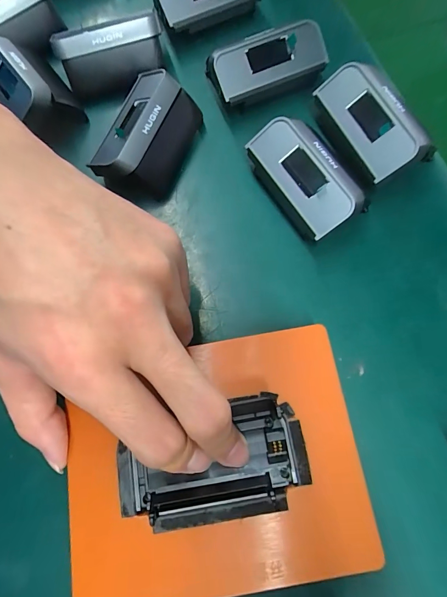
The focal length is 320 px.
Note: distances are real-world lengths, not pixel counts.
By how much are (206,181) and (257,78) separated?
0.07m

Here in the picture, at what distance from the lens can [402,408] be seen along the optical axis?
173mm

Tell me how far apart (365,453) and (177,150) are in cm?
21.3

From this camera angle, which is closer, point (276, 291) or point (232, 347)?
point (232, 347)

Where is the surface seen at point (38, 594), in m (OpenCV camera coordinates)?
(-0.090, 0.144, 0.155)

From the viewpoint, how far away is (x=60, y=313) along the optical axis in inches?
4.29

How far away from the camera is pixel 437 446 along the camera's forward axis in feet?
0.55

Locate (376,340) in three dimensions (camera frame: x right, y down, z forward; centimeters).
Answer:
(8.7, 2.4, 18.2)

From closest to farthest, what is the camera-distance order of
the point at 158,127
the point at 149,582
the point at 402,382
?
the point at 149,582 → the point at 402,382 → the point at 158,127

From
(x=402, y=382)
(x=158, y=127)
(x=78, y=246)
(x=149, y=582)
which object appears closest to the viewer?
(x=78, y=246)

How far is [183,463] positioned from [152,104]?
0.651ft

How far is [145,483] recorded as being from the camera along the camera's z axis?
0.15 m

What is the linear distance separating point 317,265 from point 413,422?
0.10 m

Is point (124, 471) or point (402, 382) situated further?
point (402, 382)

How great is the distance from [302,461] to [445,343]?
103 mm

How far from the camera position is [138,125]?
0.622 ft

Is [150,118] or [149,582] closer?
[149,582]

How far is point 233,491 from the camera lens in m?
0.15

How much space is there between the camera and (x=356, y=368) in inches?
7.05

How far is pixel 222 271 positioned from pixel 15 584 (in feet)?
0.63

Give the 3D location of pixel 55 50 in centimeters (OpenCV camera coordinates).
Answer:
(-11.2, -16.6, 21.3)

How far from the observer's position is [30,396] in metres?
0.14

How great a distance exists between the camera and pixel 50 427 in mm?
146
